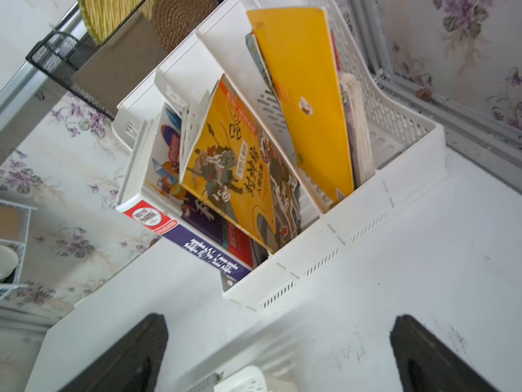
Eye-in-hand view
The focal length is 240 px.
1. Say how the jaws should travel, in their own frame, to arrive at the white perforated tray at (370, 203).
You'd move 0.119 m right, 0.061 m down and 0.204 m forward.
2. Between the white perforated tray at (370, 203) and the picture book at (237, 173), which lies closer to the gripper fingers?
The picture book is nearest.
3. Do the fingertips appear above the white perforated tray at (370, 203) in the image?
No.
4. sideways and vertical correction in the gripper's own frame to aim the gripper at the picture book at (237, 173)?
In the gripper's own frame, pointing the fingers straight at the picture book at (237, 173) calls for a shift of 0.045 m left and 0.021 m down.
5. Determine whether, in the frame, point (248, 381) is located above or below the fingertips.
In the frame, point (248, 381) is below the fingertips.
